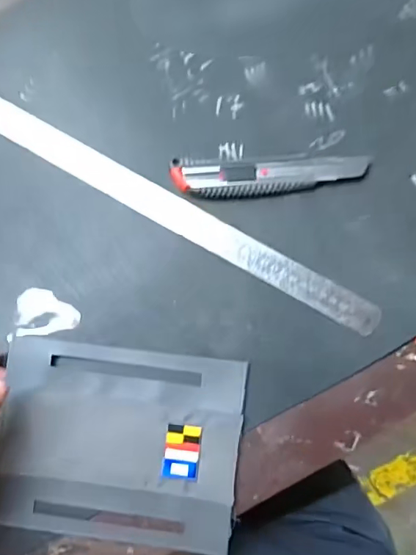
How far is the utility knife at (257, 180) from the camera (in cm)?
42.9
